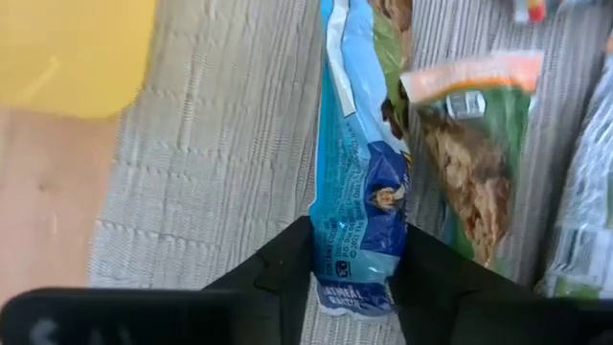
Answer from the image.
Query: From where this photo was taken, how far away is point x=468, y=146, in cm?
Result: Depth: 10.0 centimeters.
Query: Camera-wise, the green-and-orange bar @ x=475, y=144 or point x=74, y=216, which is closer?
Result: Looks like the green-and-orange bar @ x=475, y=144.
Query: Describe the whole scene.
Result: Two black gripper fingers are positioned around a shiny blue and white packet lying on a light, woven-looking surface. Other wrapped packets lie to its right, including a green one with an orange end. A yellow object is partly visible in the upper left, above a tan surface.
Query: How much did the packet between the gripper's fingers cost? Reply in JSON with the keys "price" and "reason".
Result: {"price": null, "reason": "The photo doesn't show what it cost."}
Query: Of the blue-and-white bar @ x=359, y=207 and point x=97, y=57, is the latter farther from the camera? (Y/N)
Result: Y.
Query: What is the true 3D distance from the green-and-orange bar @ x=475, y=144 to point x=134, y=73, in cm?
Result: My estimate is 12.8 centimeters.
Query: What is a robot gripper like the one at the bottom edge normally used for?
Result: It is normally used for grasping and moving objects.
